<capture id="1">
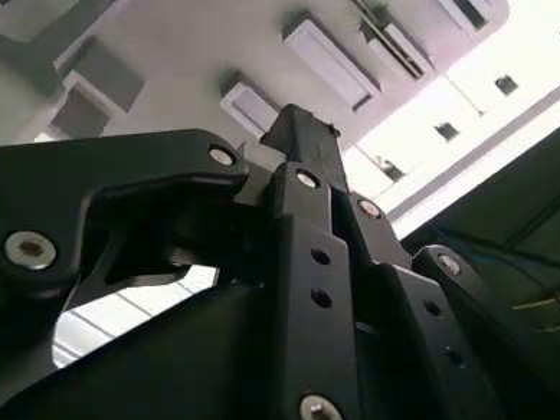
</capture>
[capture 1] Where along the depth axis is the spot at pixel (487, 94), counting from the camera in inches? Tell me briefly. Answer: That's 12.3 in.
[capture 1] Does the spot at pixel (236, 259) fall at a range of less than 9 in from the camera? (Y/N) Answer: Y
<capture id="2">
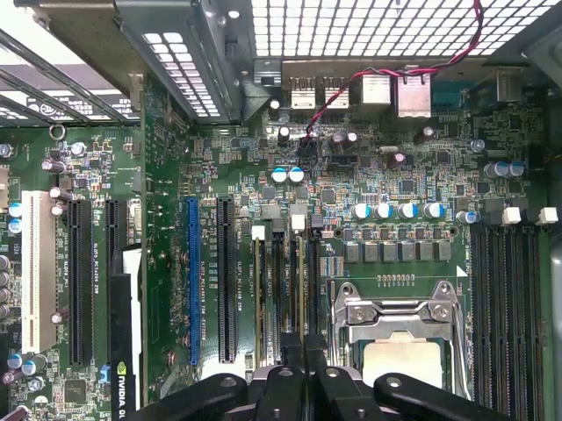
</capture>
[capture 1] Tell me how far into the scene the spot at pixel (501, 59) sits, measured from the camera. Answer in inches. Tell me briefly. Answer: Around 11.8 in.
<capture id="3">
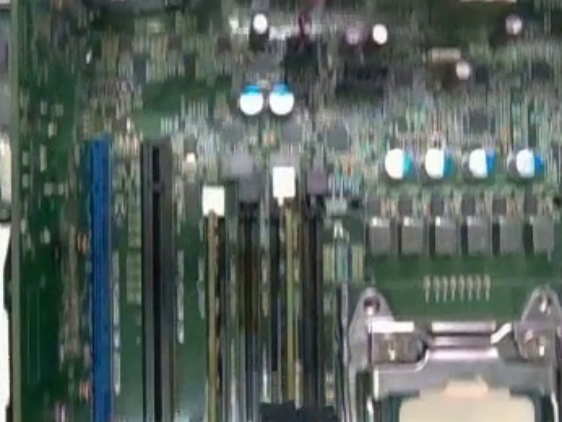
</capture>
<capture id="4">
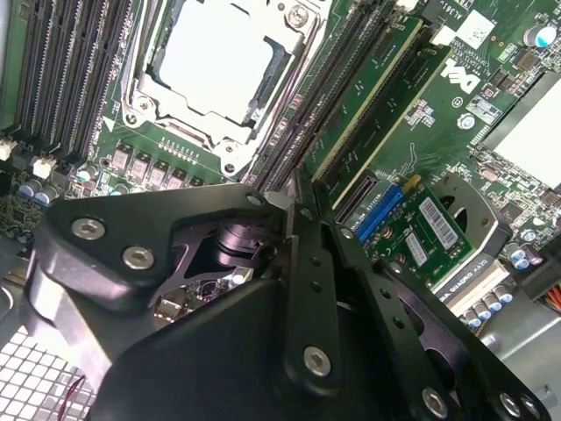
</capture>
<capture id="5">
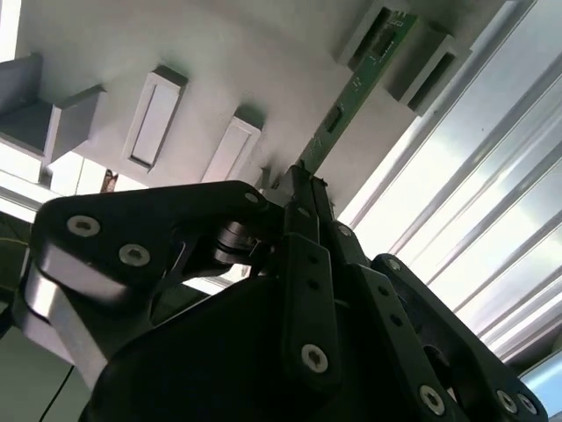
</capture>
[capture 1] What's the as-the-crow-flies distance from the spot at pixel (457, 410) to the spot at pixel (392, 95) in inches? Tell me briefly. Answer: roughly 9.7 in
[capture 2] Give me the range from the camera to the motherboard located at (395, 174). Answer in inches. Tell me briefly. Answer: Estimated at 7.9 in.
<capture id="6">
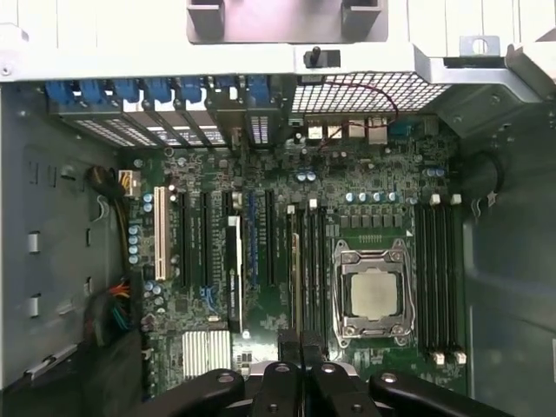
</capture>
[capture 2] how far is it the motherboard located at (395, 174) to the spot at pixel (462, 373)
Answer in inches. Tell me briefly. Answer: About 4.7 in, straight-line.
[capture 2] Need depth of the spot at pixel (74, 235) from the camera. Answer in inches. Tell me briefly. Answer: It's about 7.4 in away.
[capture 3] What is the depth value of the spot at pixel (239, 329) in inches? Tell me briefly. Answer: The depth is 8.1 in.
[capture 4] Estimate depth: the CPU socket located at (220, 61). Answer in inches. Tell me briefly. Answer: That's 6.1 in.
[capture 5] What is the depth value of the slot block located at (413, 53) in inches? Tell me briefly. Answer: Maybe 6.9 in.
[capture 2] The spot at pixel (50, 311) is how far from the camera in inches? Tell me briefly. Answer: The camera is 7.4 in from the spot at pixel (50, 311).
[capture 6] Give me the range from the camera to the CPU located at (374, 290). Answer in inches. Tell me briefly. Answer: Looks like 12.7 in.
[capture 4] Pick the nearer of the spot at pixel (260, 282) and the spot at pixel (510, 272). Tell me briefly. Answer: I'd say the spot at pixel (260, 282).
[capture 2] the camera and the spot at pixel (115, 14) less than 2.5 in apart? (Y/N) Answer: N
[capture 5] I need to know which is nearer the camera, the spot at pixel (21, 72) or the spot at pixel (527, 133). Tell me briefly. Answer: It's the spot at pixel (21, 72).
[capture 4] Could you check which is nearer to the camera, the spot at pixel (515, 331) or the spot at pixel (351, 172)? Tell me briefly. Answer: The spot at pixel (351, 172), by the look of it.
